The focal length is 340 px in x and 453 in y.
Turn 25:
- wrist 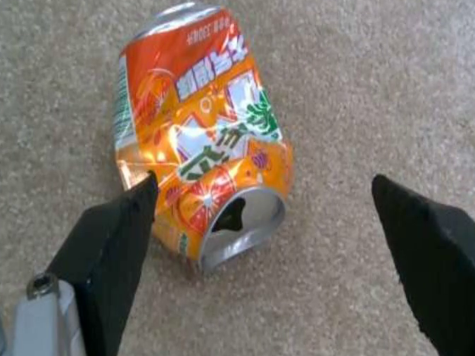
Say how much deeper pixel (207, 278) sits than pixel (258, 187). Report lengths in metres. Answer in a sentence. The depth gap between pixel (258, 187) and the farther pixel (207, 278) is 0.029 m.
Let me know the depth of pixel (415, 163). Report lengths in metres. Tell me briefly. Pixel (415, 163) lies at roughly 0.247 m from the camera.
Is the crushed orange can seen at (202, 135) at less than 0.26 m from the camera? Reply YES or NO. YES
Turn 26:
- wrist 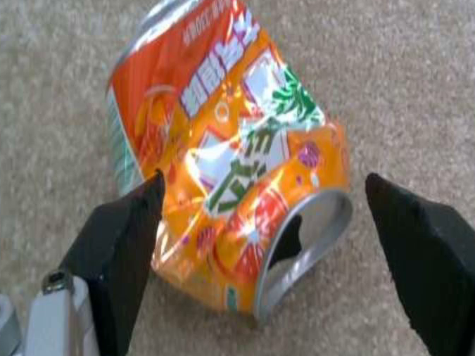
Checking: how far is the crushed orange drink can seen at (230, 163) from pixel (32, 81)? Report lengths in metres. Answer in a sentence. Pixel (32, 81) lies at a distance from the crushed orange drink can seen at (230, 163) of about 0.120 m.
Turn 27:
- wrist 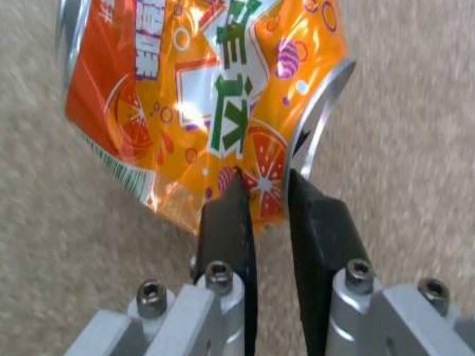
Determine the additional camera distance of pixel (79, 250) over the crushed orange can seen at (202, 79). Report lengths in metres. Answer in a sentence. Relative to the crushed orange can seen at (202, 79), pixel (79, 250) is further back by 0.044 m.
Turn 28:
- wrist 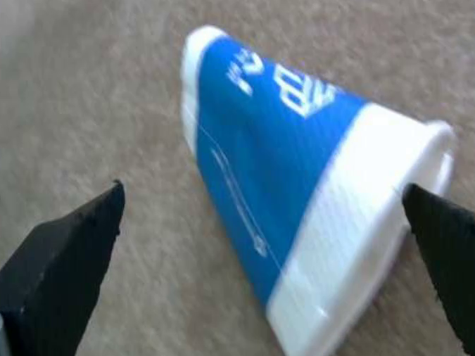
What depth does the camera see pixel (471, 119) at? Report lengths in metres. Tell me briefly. Pixel (471, 119) sits 0.159 m from the camera.
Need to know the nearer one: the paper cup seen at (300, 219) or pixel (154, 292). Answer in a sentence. The paper cup seen at (300, 219) and pixel (154, 292) differ in depth, and the closer of them is the paper cup seen at (300, 219).
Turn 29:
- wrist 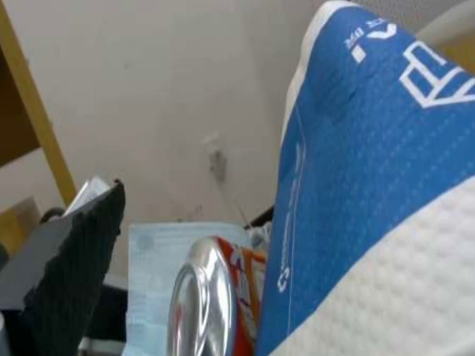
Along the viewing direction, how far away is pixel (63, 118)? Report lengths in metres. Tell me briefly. Pixel (63, 118) sits 1.190 m from the camera.
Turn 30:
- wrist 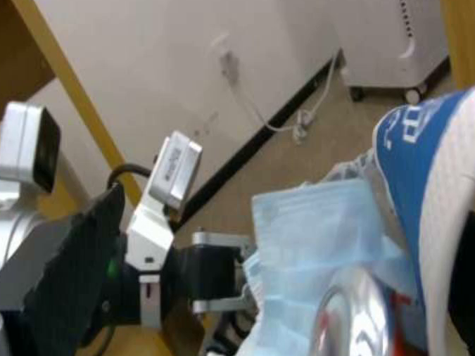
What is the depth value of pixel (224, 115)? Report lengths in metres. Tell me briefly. Measured from the camera, pixel (224, 115) is 1.404 m away.
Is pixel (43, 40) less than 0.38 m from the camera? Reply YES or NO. NO
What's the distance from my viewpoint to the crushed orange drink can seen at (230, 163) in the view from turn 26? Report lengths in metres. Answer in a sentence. The range from the camera to the crushed orange drink can seen at (230, 163) in the view from turn 26 is 0.136 m.
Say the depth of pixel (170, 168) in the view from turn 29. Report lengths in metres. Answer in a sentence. Pixel (170, 168) in the view from turn 29 lies at roughly 1.354 m from the camera.
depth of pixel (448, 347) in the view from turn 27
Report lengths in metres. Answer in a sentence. Pixel (448, 347) in the view from turn 27 is at a depth of 0.060 m.
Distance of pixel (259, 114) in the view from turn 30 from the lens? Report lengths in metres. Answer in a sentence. The camera's distance to pixel (259, 114) in the view from turn 30 comes out to 1.463 m.
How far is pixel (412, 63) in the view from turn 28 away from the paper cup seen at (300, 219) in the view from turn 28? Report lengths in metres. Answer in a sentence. Measured point to point, pixel (412, 63) in the view from turn 28 and the paper cup seen at (300, 219) in the view from turn 28 are 0.113 m apart.
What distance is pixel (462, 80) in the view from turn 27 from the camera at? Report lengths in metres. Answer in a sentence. Pixel (462, 80) in the view from turn 27 appears at a camera distance of 0.211 m.
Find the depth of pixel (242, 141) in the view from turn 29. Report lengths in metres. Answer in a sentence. From the look of it, pixel (242, 141) in the view from turn 29 is 1.474 m from the camera.
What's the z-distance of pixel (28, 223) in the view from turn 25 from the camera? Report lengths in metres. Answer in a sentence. The distance between the lens and pixel (28, 223) in the view from turn 25 is 0.181 m.
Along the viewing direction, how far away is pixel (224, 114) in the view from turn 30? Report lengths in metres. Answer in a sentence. The scene depth at pixel (224, 114) in the view from turn 30 is 1.404 m.
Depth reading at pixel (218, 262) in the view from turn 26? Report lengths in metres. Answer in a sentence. The range from the camera to pixel (218, 262) in the view from turn 26 is 0.125 m.
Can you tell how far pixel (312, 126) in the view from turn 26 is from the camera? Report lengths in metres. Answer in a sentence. The camera sees pixel (312, 126) in the view from turn 26 at a depth of 0.137 m.
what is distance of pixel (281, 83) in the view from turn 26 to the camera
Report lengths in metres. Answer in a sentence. The distance from the camera to pixel (281, 83) in the view from turn 26 is 0.148 m.
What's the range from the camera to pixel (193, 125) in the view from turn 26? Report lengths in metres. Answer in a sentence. The distance between the lens and pixel (193, 125) in the view from turn 26 is 0.143 m.
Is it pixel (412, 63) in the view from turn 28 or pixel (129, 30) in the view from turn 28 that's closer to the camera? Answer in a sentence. Of pixel (129, 30) in the view from turn 28 and pixel (412, 63) in the view from turn 28, the one nearer the lens is pixel (412, 63) in the view from turn 28.
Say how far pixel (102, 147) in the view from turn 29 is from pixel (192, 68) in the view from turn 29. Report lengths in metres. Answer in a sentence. Between pixel (102, 147) in the view from turn 29 and pixel (192, 68) in the view from turn 29, the distance is 0.416 m.
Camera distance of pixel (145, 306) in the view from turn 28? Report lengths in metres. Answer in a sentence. Seen from the camera, pixel (145, 306) in the view from turn 28 lies at a depth of 0.201 m.
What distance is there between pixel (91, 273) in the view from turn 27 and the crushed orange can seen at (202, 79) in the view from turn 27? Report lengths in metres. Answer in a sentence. The distance of pixel (91, 273) in the view from turn 27 from the crushed orange can seen at (202, 79) in the view from turn 27 is about 0.093 m.
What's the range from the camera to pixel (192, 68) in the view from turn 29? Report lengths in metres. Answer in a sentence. The distance from the camera to pixel (192, 68) in the view from turn 29 is 1.376 m.
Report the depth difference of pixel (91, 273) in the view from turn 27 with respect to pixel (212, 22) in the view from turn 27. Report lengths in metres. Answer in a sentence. Measured from the camera, pixel (91, 273) in the view from turn 27 sits behind pixel (212, 22) in the view from turn 27 by 0.044 m.
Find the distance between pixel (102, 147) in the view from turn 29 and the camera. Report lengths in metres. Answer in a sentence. The distance between the lens and pixel (102, 147) in the view from turn 29 is 1.247 m.
